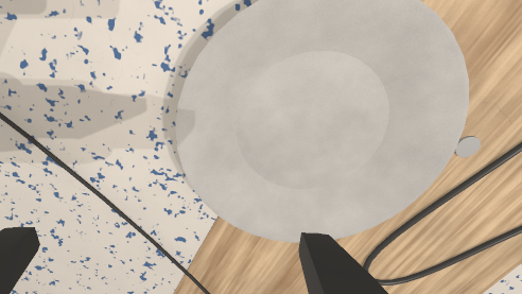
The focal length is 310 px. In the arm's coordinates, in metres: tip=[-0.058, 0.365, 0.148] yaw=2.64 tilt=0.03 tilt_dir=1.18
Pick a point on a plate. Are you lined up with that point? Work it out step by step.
Plate: pixel (322, 109)
Going straight down, the gripper lands at: (200, 97)
Offset right in the image ~ 0.088 m
Offset up in the image ~ -0.012 m
Image right, in the arm's axes = (cos(yaw), sin(yaw)) = (cos(2.64), sin(2.64)) = (-0.877, 0.481)
Image up, in the arm's axes = (-sin(yaw), cos(yaw)) = (-0.481, -0.877)
Move = offset right * image right + offset up * image up = 0.088 * (-0.877, 0.481) + (-0.012) * (-0.481, -0.877) = (-0.071, 0.053) m
New position = tip + move = (-0.058, 0.365) + (-0.071, 0.053) = (-0.129, 0.418) m
Distance to move = sqrt((-0.071)**2 + 0.053**2) = 0.089 m
Lined up (within 0.02 m)? 0.089 >= 0.02, so no
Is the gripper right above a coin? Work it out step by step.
Coin: pixel (468, 147)
Going straight down, the gripper lands at: (200, 97)
Offset right in the image ~ 0.208 m
Offset up in the image ~ -0.041 m
Image right, in the arm's axes = (cos(yaw), sin(yaw)) = (cos(2.64), sin(2.64)) = (-0.877, 0.481)
Image up, in the arm's axes = (-sin(yaw), cos(yaw)) = (-0.481, -0.877)
Move = offset right * image right + offset up * image up = 0.208 * (-0.877, 0.481) + (-0.041) * (-0.481, -0.877) = (-0.163, 0.136) m
New position = tip + move = (-0.058, 0.365) + (-0.163, 0.136) = (-0.221, 0.501) m
Distance to move = sqrt((-0.163)**2 + 0.136**2) = 0.212 m
Lined up (within 0.02 m)? 0.212 >= 0.02, so no
